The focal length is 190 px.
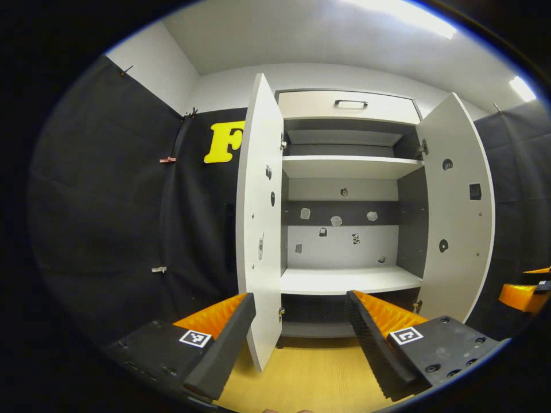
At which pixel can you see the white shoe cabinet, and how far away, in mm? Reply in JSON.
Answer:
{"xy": [347, 166], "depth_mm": 566}

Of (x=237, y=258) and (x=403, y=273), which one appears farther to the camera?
(x=403, y=273)

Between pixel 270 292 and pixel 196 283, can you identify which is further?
pixel 196 283

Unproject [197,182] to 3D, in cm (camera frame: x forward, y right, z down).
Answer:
(97.6, -44.7, -15.3)

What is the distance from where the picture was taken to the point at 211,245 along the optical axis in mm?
941

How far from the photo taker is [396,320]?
72 mm

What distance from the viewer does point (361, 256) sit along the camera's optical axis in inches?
27.36

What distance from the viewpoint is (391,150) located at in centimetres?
69.1

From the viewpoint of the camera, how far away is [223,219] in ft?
3.099

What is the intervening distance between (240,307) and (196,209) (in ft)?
3.081

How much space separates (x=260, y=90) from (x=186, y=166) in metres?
0.848

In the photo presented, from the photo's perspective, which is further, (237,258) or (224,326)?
(237,258)

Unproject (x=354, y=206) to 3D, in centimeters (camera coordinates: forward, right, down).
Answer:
(72.8, 33.4, 0.1)

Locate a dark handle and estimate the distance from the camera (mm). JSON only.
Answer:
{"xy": [351, 101], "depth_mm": 492}

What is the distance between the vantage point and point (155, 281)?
2.567 feet

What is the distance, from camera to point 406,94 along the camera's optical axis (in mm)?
924

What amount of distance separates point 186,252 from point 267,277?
75.7cm

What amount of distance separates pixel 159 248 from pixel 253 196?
88.1cm

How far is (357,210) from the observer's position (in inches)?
28.46
